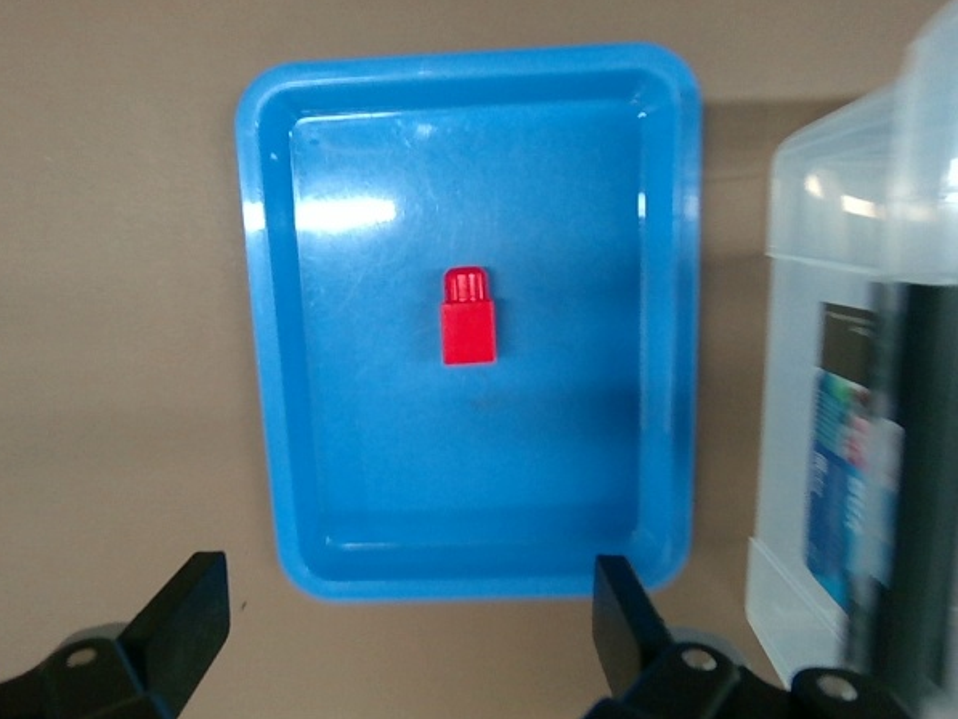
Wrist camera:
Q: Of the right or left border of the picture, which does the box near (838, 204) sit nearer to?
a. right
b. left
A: a
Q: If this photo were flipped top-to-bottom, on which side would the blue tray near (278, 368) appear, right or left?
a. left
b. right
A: a
